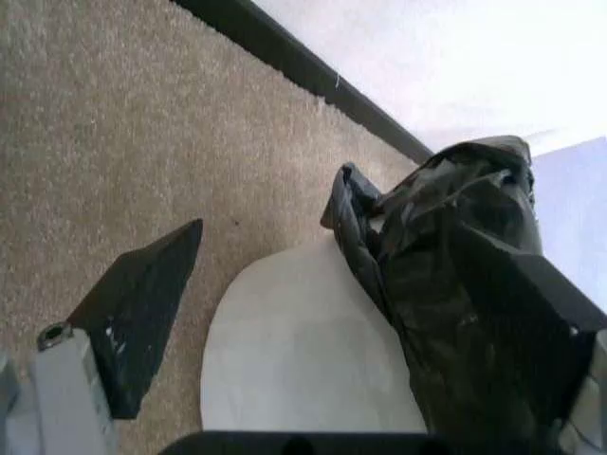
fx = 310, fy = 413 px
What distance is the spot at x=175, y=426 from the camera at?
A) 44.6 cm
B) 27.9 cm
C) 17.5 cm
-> B
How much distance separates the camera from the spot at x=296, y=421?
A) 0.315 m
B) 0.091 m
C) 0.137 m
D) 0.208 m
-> D
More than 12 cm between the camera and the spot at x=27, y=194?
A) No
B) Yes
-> B
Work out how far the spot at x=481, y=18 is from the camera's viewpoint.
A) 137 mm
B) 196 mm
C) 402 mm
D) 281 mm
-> C
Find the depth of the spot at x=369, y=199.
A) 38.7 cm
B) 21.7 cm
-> B
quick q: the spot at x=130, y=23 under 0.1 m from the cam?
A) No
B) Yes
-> A
